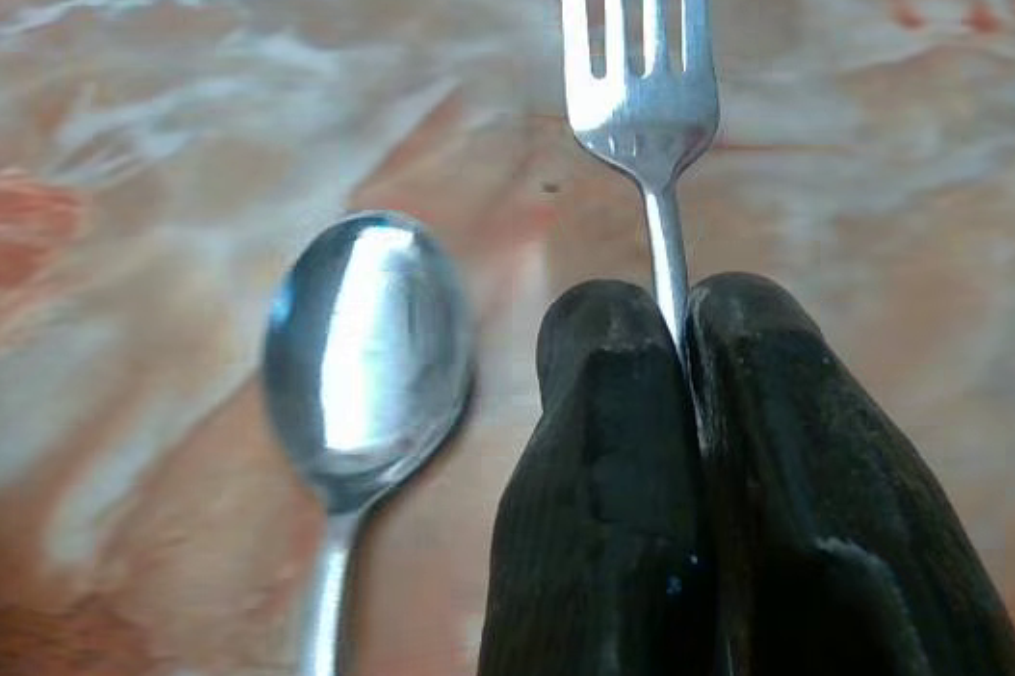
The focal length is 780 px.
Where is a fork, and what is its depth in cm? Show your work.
Position in the image: (636, 85)
Endpoints: (568, 113), (716, 106)
Size in pixels = √((716 - 568)² + (113 - 106)²) = 148 px
Real size ≈ 2.6 cm
Distance from the camera = focal length · real size / size in pixels = 780 · 2.6 / 148 = 13.7 cm
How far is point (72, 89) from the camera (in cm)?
22.1
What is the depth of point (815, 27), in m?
0.238
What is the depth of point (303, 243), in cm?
18.3
